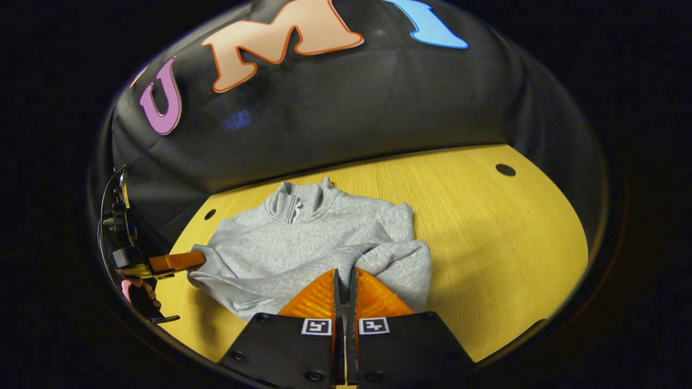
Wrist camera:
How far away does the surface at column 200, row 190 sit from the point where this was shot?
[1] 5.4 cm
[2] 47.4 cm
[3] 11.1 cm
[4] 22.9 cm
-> [2] 47.4 cm
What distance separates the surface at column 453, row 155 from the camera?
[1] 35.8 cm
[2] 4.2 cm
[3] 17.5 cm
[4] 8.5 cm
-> [1] 35.8 cm
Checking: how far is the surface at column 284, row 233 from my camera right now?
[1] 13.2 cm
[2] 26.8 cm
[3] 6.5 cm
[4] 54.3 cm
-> [2] 26.8 cm
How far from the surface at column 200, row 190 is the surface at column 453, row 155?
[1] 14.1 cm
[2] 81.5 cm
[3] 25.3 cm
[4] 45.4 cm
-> [2] 81.5 cm
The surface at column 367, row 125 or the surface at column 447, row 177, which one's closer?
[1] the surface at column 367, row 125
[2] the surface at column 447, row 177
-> [2] the surface at column 447, row 177
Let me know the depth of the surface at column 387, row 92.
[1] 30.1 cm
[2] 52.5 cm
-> [1] 30.1 cm
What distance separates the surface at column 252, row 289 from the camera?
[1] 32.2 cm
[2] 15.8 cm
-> [2] 15.8 cm
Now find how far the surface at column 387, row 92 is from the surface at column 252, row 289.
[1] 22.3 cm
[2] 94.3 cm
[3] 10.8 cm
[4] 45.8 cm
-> [4] 45.8 cm
